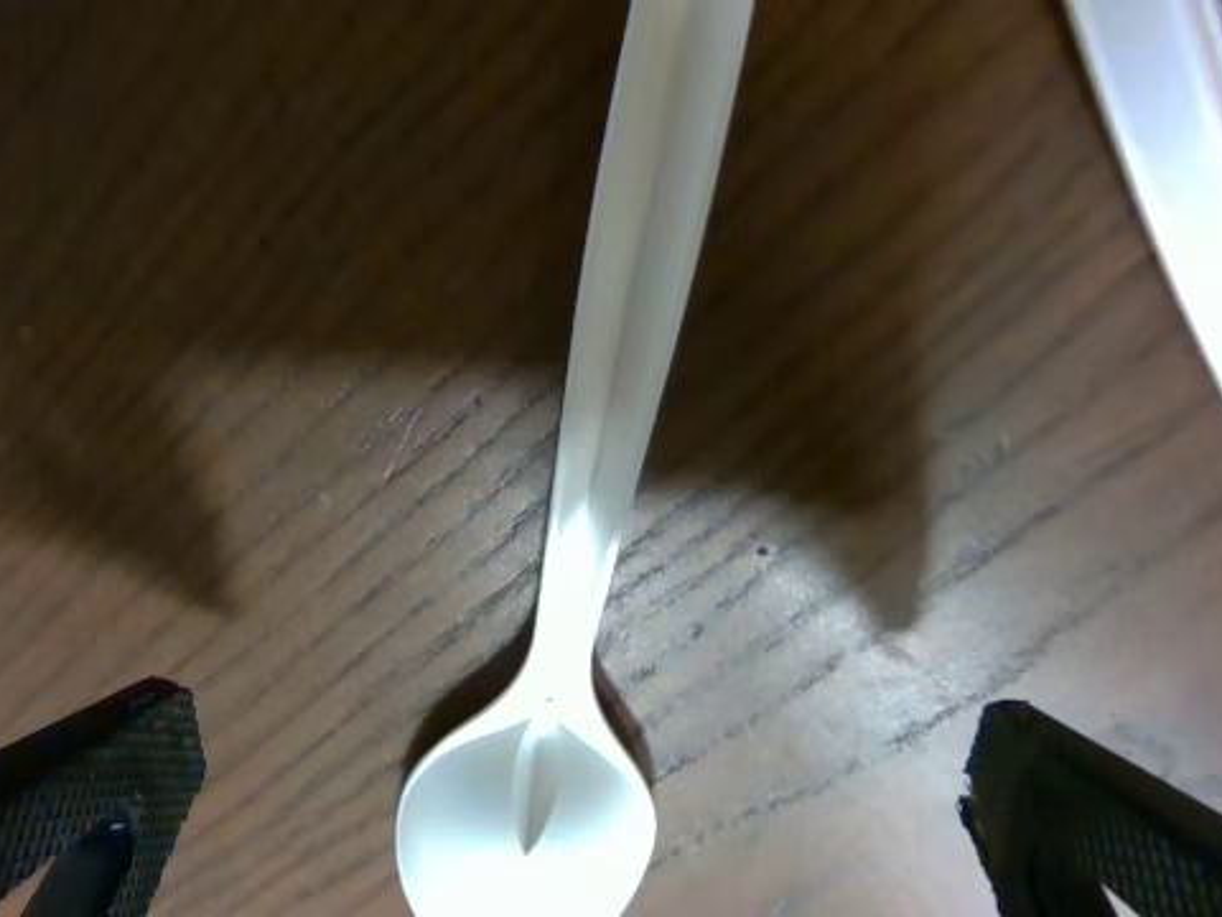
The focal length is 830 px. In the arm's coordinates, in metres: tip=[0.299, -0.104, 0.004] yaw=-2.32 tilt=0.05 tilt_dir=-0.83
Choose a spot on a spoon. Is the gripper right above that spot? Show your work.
Spoon: at (525, 806)
Where the gripper would land: (576, 673)
Gap right in the image: about -0.008 m
Gap up in the image: about -0.024 m
Image right, in the arm's axes = (cos(yaw), sin(yaw)) = (cos(-2.32), sin(-2.32)) = (-0.681, -0.732)
Image up, in the arm's axes = (-sin(yaw), cos(yaw)) = (0.732, -0.681)
Move = gap right * image right + gap up * image up = -0.008 * (-0.681, -0.732) + (-0.024) * (0.732, -0.681) = (-0.012, 0.022) m
New position = tip + move = (0.299, -0.104) + (-0.012, 0.022) = (0.287, -0.082) m
Length of the move = sqrt((-0.012)^2 + 0.022^2) = 0.025 m
Lined up (within 0.02 m)? 0.025 >= 0.02, so no
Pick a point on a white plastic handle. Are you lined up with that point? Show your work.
White plastic handle: at (1159, 47)
Where the gripper would land: (576, 673)
Gap right in the image: about 0.055 m
Gap up in the image: about 0.074 m
Image right, in the arm's axes = (cos(yaw), sin(yaw)) = (cos(-2.32), sin(-2.32)) = (-0.681, -0.732)
Image up, in the arm's axes = (-sin(yaw), cos(yaw)) = (0.732, -0.681)
Move = gap right * image right + gap up * image up = 0.055 * (-0.681, -0.732) + 0.074 * (0.732, -0.681) = (0.017, -0.091) m
New position = tip + move = (0.299, -0.104) + (0.017, -0.091) = (0.316, -0.195) m
Length of the move = sqrt(0.017^2 + (-0.091)^2) = 0.093 m
Lined up (within 0.02 m)? 0.093 >= 0.02, so no
